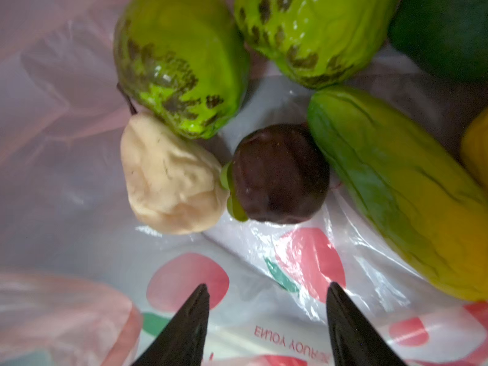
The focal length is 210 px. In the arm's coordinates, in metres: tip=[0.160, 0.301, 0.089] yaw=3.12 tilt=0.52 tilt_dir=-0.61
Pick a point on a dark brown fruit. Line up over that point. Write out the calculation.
Dark brown fruit: pixel (280, 172)
Spot straight below the gripper: (303, 229)
Gap right in the picture ~ -0.002 m
Gap up in the picture ~ 0.050 m
Picture right, in the arm's axes = (cos(yaw), sin(yaw)) = (cos(3.12), sin(3.12)) = (-1.000, 0.022)
Picture up, in the arm's axes = (-sin(yaw), cos(yaw)) = (-0.022, -1.000)
Move = gap right * picture right + gap up * picture up = -0.002 * (-1.000, 0.022) + 0.050 * (-0.022, -1.000) = (0.001, -0.050) m
New position = tip + move = (0.160, 0.301) + (0.001, -0.050) = (0.161, 0.251) m
Distance to move = sqrt(0.001**2 + (-0.050)**2) = 0.050 m
Lined up before moving (within 0.02 m)? 0.050 >= 0.02, so no
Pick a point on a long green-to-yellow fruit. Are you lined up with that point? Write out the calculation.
Long green-to-yellow fruit: pixel (413, 196)
Spot straight below the gripper: (303, 229)
Gap right in the picture ~ 0.058 m
Gap up in the picture ~ 0.043 m
Picture right, in the arm's axes = (cos(yaw), sin(yaw)) = (cos(3.12), sin(3.12)) = (-1.000, 0.022)
Picture up, in the arm's axes = (-sin(yaw), cos(yaw)) = (-0.022, -1.000)
Move = gap right * picture right + gap up * picture up = 0.058 * (-1.000, 0.022) + 0.043 * (-0.022, -1.000) = (-0.059, -0.042) m
New position = tip + move = (0.160, 0.301) + (-0.059, -0.042) = (0.101, 0.259) m
Distance to move = sqrt((-0.059)**2 + (-0.042)**2) = 0.072 m
Lined up (within 0.02 m)? 0.072 >= 0.02, so no
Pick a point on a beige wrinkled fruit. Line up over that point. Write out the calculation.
Beige wrinkled fruit: pixel (169, 177)
Spot straight below the gripper: (303, 229)
Gap right in the picture ~ -0.070 m
Gap up in the picture ~ 0.043 m
Picture right, in the arm's axes = (cos(yaw), sin(yaw)) = (cos(3.12), sin(3.12)) = (-1.000, 0.022)
Picture up, in the arm's axes = (-sin(yaw), cos(yaw)) = (-0.022, -1.000)
Move = gap right * picture right + gap up * picture up = -0.070 * (-1.000, 0.022) + 0.043 * (-0.022, -1.000) = (0.069, -0.045) m
New position = tip + move = (0.160, 0.301) + (0.069, -0.045) = (0.229, 0.256) m
Distance to move = sqrt(0.069**2 + (-0.045)**2) = 0.082 m
Lined up before moving (within 0.02 m)? 0.082 >= 0.02, so no
